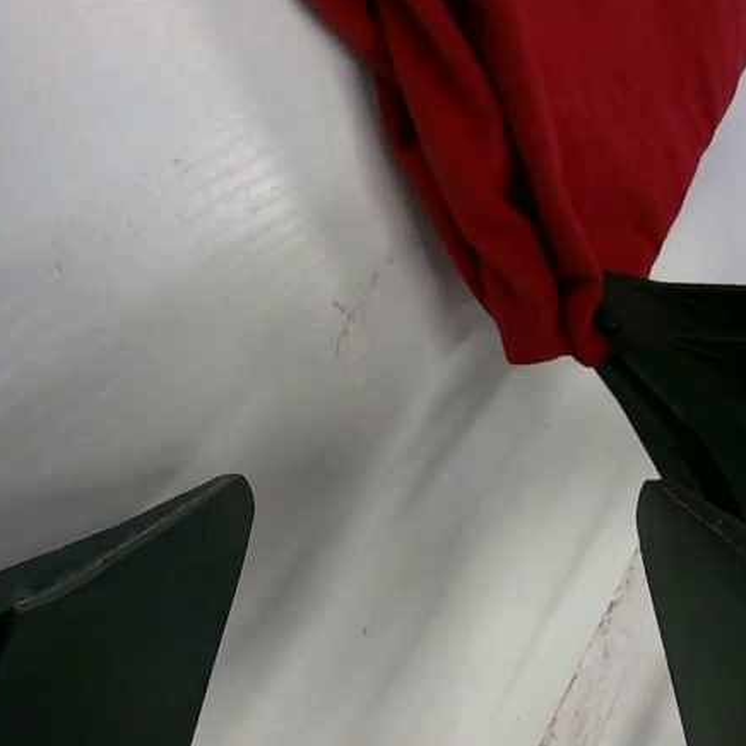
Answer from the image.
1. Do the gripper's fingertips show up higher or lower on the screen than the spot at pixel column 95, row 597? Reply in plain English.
In the image, the gripper's fingertips appear higher than the spot at pixel column 95, row 597.
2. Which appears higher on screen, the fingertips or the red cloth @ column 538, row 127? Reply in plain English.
In the picture, the red cloth @ column 538, row 127 appears higher than the fingertips.
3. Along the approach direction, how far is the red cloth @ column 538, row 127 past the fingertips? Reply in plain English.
The red cloth lies ahead of the gripper tips, along the gripper axis, by 97 millimeters.
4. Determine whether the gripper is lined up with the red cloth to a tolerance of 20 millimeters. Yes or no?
No.
